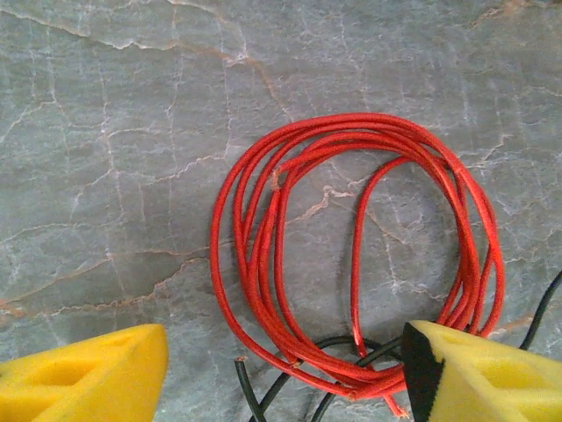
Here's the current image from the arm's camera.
ok so the surface at (61, 357) and the surface at (69, 216), which one is further away from the camera in this shot

The surface at (69, 216)

Does the surface at (335, 264) appear deeper in the image than the surface at (90, 216)? (yes/no)

Yes

Tell me the distance from the viewpoint to the surface at (394, 244).

16 centimeters

Next: depth of the surface at (502, 269) minus depth of the surface at (279, 171).

3 centimeters

